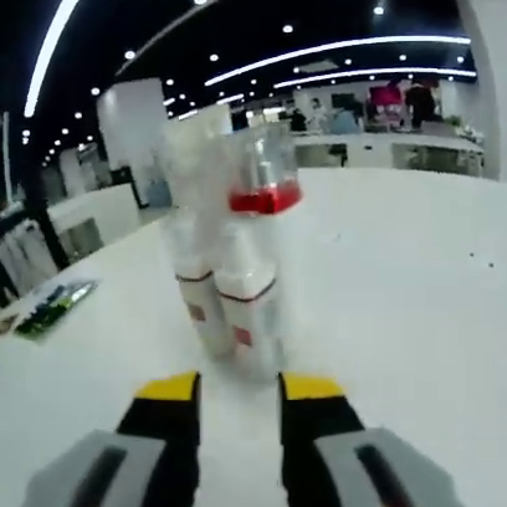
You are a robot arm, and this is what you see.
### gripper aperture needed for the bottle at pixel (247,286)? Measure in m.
0.034m

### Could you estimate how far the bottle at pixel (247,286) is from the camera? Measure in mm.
136mm

